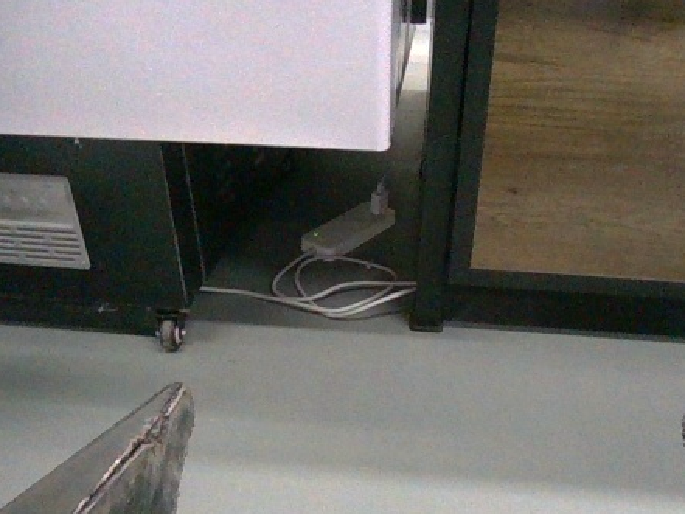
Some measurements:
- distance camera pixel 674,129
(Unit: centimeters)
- 83.2 cm
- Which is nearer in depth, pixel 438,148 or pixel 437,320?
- Pixel 438,148
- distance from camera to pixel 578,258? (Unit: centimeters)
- 94.9 cm
